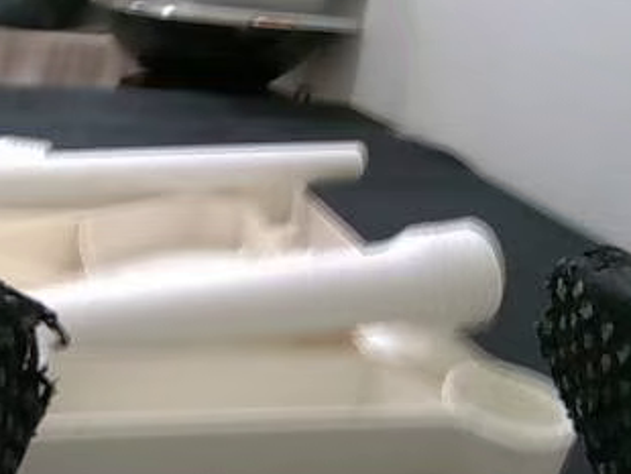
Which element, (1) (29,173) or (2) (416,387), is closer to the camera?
(2) (416,387)

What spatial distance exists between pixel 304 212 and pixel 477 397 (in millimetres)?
225

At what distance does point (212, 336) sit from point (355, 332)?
0.206 ft

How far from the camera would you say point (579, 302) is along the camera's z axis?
0.095 metres

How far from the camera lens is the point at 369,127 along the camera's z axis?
2.984ft

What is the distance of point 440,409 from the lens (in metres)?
0.303

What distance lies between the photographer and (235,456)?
268mm

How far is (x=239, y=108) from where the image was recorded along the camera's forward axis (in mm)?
899

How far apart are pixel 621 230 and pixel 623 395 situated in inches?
23.77

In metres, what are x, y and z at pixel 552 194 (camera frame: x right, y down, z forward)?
(0.200, -0.035, 0.727)

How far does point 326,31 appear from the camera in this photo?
1051mm

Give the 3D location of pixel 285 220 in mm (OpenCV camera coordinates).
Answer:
(-20, -10, 529)

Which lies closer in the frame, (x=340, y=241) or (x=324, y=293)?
(x=324, y=293)

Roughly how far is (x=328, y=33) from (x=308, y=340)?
0.795 meters

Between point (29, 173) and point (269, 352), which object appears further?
point (29, 173)

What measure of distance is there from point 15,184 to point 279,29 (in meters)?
0.617

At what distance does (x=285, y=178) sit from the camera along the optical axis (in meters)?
0.523

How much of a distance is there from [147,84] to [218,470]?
0.914 m

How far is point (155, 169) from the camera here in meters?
0.502

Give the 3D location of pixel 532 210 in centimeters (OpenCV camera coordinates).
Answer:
(17.6, -2.1, 69.9)

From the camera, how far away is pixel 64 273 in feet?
1.400
